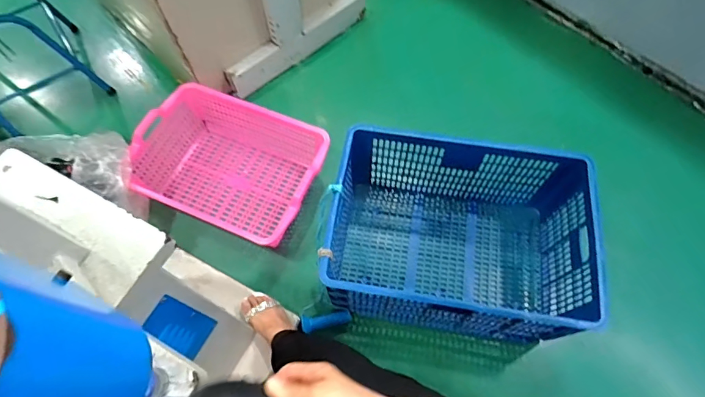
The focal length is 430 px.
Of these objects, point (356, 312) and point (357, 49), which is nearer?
point (356, 312)

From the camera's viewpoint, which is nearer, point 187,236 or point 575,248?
point 575,248

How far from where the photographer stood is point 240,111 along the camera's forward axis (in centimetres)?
128.5

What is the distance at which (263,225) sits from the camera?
1200 mm

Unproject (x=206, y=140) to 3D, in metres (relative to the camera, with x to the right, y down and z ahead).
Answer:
(-0.459, -0.181, 1.337)

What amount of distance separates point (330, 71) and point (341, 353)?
3.639 ft

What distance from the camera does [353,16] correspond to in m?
1.453

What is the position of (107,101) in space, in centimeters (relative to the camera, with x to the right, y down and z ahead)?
(-81.0, -32.0, 140.7)

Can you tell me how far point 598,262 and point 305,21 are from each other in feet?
3.705

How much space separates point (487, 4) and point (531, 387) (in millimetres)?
1324

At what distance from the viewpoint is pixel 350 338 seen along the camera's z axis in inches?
42.52

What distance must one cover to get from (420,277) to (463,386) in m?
0.293

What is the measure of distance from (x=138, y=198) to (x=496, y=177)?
91.9 cm

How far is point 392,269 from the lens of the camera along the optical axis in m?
1.164

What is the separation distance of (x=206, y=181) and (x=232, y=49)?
421mm

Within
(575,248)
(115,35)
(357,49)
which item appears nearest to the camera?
(575,248)

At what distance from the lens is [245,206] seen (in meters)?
1.234

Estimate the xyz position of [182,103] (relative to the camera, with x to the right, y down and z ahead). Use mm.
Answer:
(-504, -281, 1262)

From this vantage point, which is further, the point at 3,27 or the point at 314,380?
the point at 3,27

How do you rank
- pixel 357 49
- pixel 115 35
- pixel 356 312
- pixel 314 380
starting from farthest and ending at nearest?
pixel 357 49 > pixel 115 35 > pixel 356 312 > pixel 314 380

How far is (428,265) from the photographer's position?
3.828ft

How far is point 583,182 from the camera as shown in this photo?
3.054 ft

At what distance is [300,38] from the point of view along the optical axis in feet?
4.487
